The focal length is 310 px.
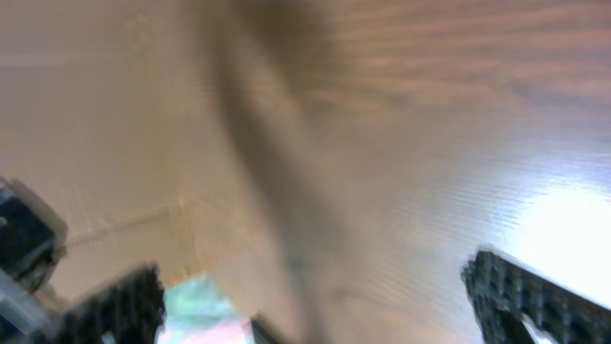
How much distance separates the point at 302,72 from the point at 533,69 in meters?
0.180

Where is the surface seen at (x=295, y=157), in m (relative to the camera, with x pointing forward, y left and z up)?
(0.330, 0.008, 0.014)

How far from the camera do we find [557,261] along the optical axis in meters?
0.172

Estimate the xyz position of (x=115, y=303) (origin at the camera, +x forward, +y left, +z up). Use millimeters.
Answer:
(74, 45, -32)

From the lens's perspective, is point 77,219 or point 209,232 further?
point 77,219

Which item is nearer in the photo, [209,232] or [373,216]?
[373,216]

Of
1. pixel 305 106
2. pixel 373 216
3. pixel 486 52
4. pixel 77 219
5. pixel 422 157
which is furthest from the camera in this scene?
pixel 77 219

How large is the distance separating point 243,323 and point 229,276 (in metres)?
0.102

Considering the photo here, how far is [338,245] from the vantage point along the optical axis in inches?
12.47

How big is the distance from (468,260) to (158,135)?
669 mm

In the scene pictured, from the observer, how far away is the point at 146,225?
2.526ft

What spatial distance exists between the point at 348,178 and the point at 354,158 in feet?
0.070

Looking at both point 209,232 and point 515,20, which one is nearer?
point 515,20

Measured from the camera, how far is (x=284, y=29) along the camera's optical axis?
0.287m

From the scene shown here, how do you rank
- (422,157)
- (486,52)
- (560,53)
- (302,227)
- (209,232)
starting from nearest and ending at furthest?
(560,53)
(486,52)
(422,157)
(302,227)
(209,232)

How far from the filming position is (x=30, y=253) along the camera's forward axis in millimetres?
251

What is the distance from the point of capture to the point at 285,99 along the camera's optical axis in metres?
0.316

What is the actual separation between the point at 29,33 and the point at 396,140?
729 millimetres

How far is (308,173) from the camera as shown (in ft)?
1.051

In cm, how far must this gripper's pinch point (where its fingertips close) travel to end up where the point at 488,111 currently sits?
15.2

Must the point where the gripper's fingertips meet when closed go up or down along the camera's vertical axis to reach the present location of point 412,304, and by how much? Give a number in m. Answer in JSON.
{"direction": "down", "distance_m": 0.080}

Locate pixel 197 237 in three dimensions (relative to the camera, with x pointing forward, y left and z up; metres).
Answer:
(0.688, 0.235, -0.149)

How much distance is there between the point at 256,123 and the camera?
37.0cm

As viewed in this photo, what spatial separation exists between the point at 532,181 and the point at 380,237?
0.127m

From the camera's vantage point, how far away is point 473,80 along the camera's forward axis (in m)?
0.179

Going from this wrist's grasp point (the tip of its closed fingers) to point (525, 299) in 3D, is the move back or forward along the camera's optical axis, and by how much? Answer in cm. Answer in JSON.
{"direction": "back", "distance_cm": 2.5}

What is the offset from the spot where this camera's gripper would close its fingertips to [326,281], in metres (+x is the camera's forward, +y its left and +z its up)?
(0.258, -0.028, -0.092)
